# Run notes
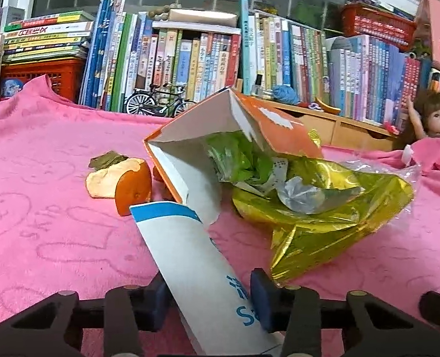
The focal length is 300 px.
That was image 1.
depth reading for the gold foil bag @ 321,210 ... 21 cm
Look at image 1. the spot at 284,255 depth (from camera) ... 19 cm
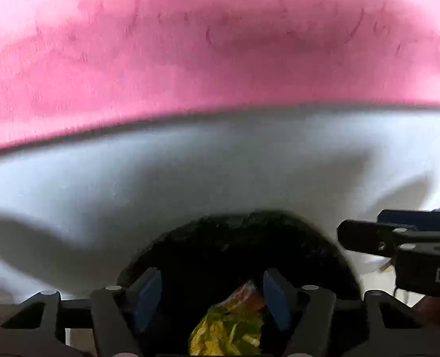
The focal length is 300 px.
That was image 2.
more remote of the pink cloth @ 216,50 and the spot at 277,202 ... the spot at 277,202
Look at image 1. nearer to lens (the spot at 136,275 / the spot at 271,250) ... the spot at 136,275
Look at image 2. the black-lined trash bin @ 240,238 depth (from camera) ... 37 cm
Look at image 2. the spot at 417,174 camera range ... 40 cm
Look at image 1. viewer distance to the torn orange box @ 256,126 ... 19 cm
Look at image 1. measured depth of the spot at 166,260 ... 14 cm
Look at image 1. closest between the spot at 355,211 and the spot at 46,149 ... the spot at 355,211
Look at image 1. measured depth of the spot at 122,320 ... 7 cm
